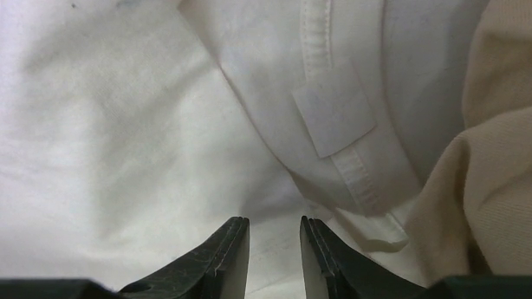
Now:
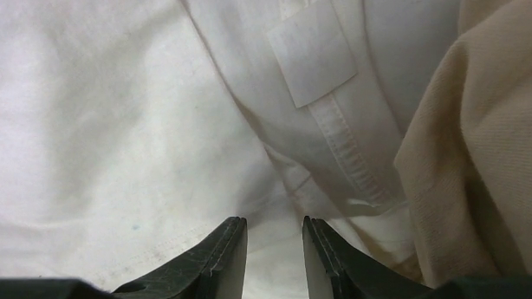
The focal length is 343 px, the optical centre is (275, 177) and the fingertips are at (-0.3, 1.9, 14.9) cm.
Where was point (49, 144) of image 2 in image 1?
[94, 191]
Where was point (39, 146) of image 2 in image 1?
[85, 193]
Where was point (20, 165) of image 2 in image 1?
[68, 208]
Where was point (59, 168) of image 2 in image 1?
[102, 211]
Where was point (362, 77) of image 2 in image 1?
[381, 128]
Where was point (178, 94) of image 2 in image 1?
[209, 138]
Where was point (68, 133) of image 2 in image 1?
[112, 180]
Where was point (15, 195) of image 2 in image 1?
[62, 232]
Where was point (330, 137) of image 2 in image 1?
[351, 184]
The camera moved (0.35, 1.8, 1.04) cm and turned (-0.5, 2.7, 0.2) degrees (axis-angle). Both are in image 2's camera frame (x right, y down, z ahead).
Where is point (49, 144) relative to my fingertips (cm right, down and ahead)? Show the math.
In image 1: (94, 191)
Lens distortion: small
Without the rotation = (94, 191) rotated by (0.5, -2.7, -0.2) degrees = (73, 189)
Disparity in y = 189 - 144 = 45 px
Pixels from centre = 189 - 177 = 12 px
Depth = (focal length * move down - pixels from centre * move ahead) / disparity = (343 * 1.8 - 12 * 1.04) / 45 = (617.4 - 12.48) / 45 = 604.92 / 45 = 13.4 cm
Right of the camera: about -9.0 cm
Down from the camera: about -1.3 cm
From the fingertips = (right, down, depth) - fingertips = (-9.0, -1.3, 13.4) - (-0.3, 1.9, 14.9) = (-8.7, -3.2, -1.5) cm
Between the fingers? no
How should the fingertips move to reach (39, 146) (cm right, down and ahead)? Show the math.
In image 1: (85, 193)
Lens distortion: small
Without the rotation = (85, 193) rotated by (0.5, -2.7, -0.2) degrees = (63, 191)
Disparity in y = 191 - 146 = 45 px
Pixels from centre = 191 - 177 = 14 px
Depth = (focal length * move down - pixels from centre * move ahead) / disparity = (343 * 1.8 - 14 * 1.04) / 45 = (617.4 - 14.56) / 45 = 602.84 / 45 = 13.4 cm
Right of the camera: about -9.4 cm
Down from the camera: about -1.2 cm
From the fingertips = (right, down, depth) - fingertips = (-9.4, -1.2, 13.4) - (-0.3, 1.9, 14.9) = (-9.1, -3.1, -1.5) cm
Between the fingers? no
